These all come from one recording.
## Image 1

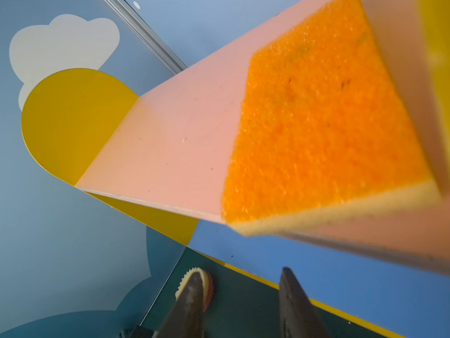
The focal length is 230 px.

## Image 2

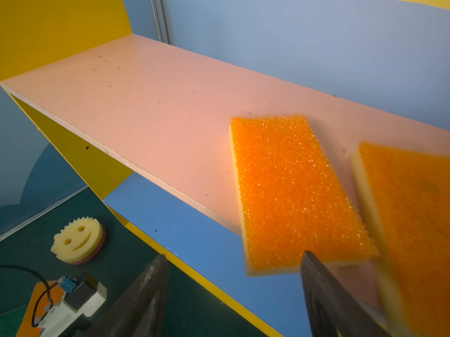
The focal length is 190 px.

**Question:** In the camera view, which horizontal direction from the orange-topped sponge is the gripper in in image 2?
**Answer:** left

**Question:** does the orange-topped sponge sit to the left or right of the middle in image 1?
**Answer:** right

